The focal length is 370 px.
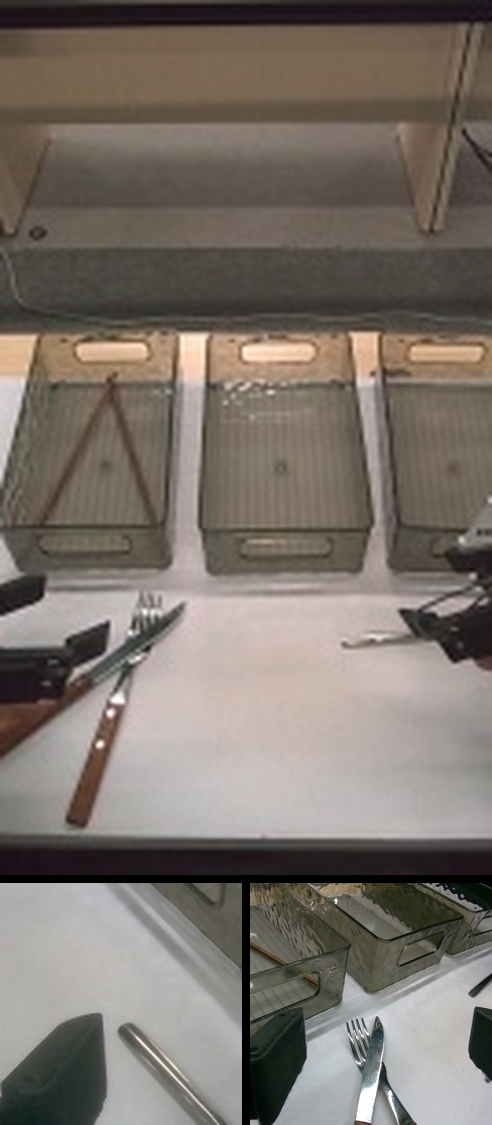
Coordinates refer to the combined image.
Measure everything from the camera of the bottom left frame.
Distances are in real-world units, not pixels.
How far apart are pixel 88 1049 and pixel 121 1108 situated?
0.324 feet

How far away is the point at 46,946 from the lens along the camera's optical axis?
233mm

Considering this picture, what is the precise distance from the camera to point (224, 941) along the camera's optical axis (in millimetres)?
198

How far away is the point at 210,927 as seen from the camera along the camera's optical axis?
203 mm

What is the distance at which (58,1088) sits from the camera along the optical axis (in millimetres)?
72

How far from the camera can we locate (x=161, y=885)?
0.228 m

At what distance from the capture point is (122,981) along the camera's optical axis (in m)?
0.212

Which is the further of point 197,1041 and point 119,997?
point 119,997

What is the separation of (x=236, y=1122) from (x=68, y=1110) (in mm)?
115

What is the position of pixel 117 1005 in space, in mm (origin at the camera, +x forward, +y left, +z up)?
(205, 1, -1)

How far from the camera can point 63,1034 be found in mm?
90

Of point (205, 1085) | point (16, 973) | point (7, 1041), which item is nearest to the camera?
point (205, 1085)

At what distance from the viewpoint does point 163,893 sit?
23.5 centimetres

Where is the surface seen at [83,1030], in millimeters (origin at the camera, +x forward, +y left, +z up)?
(90, 8, -6)

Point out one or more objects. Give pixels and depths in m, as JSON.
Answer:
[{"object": "spoon", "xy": [197, 1108], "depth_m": 0.171}]

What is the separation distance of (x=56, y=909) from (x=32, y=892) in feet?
0.077

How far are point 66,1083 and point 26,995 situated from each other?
0.149m

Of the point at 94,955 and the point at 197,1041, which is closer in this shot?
the point at 197,1041
